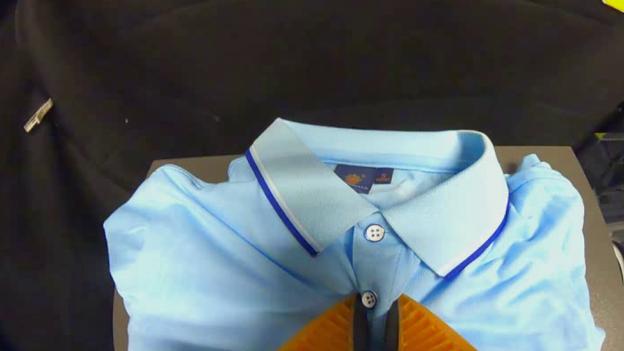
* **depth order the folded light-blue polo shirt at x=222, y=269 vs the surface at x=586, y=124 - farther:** The surface at x=586, y=124
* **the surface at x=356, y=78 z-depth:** 63.9 cm
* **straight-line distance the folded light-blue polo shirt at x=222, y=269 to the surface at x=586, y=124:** 112.1 cm
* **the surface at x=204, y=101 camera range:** 71.0 cm
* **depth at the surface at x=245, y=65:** 61.2 cm
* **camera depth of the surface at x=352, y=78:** 64.0 cm
